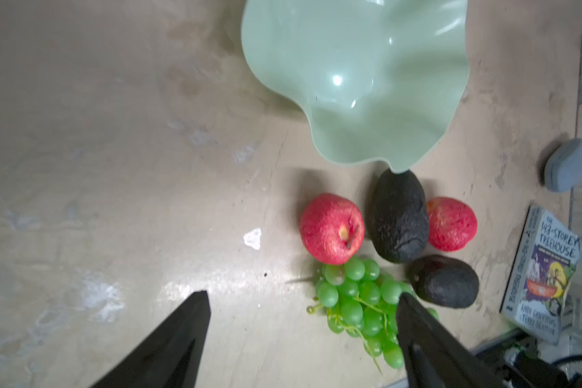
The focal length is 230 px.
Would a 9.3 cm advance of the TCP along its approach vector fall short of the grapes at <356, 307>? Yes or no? no
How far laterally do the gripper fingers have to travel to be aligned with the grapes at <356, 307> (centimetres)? 4.8 to the right
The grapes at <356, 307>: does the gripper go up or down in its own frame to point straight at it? down
